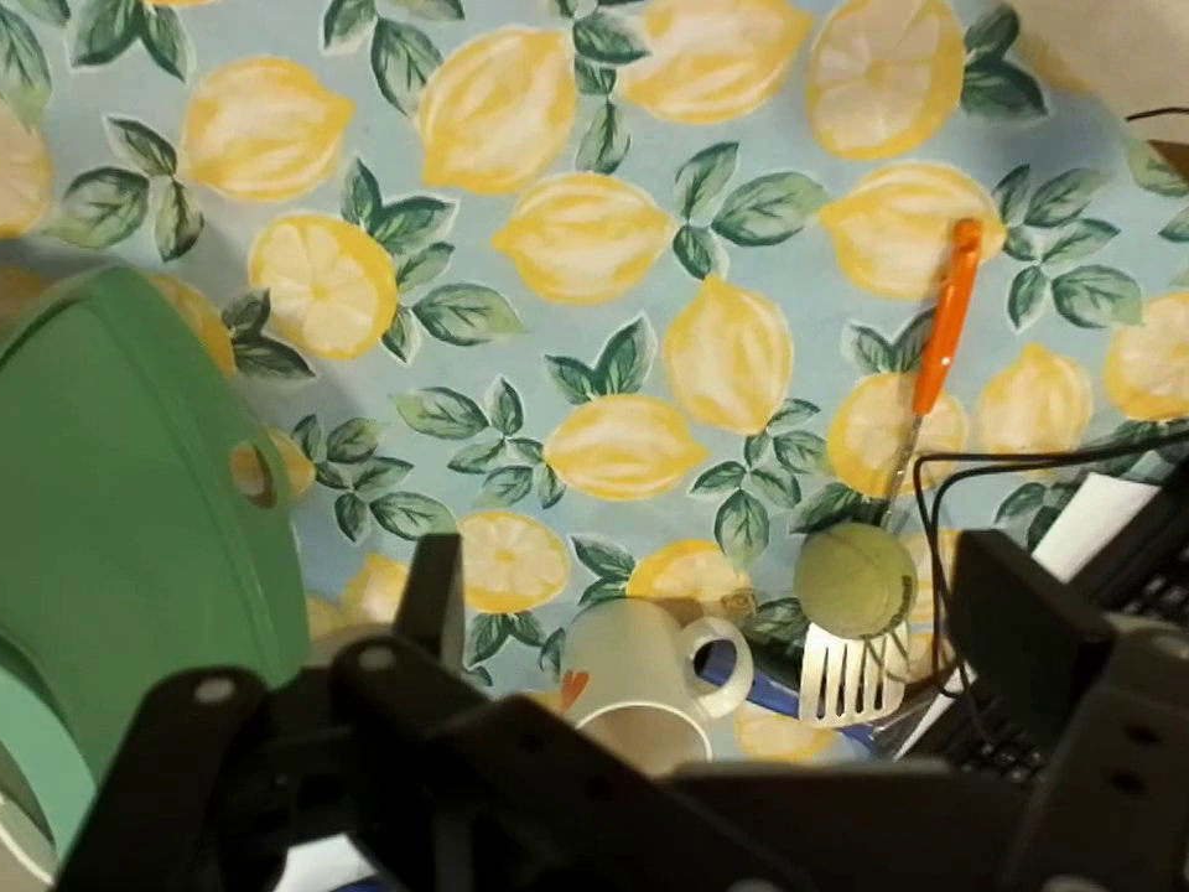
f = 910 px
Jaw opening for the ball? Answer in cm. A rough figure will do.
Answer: 6
